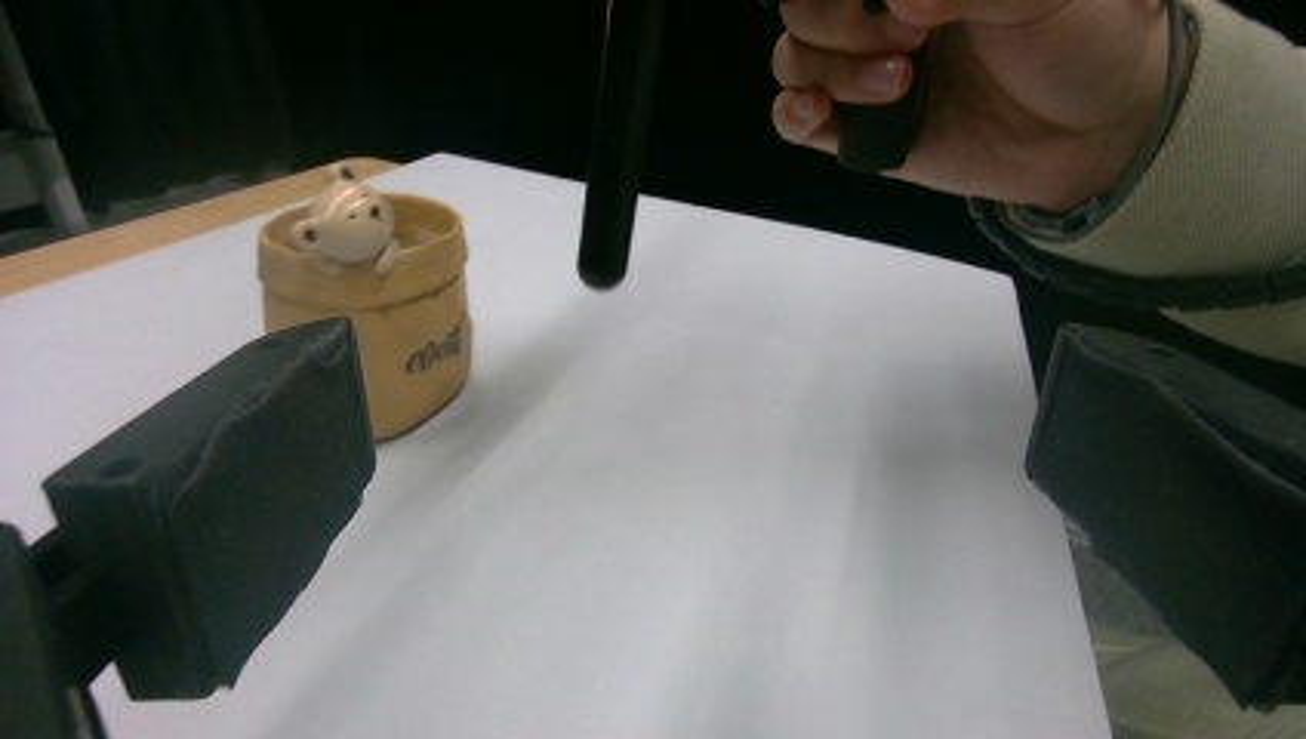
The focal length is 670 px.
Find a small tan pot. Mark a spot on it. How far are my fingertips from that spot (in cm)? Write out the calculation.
Where the fingertips would meet: at (712, 381), depth ≈ 11.2 cm
Small tan pot: at (392, 309), depth ≈ 24.7 cm
Forward = object depth - fingertip depth = 24.7 - 11.2 = 13.5 cm
Right of the fingertips ≈ -10.6 cm
Down from the fingertips ≈ -2.4 cm
Straight-line distance = sqrt(forward^2 + right^2 + down^2) = sqrt(13.5^2 + (-10.6)^2 + (-2.4)^2) = 17.3 cm
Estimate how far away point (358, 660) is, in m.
0.192
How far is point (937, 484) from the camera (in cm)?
28.3
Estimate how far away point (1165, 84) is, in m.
0.201
